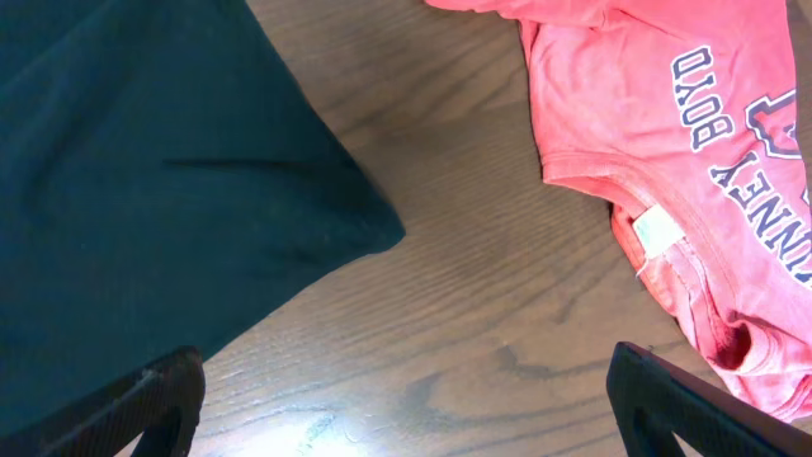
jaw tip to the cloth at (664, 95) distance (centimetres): 36.3
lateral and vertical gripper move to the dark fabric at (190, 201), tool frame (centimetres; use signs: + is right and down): -15.5, 3.6
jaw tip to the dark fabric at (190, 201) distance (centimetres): 26.1
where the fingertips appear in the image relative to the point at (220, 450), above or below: above
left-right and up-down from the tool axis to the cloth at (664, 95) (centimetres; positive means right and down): 21.9, -2.9
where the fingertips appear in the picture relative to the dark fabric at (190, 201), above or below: below
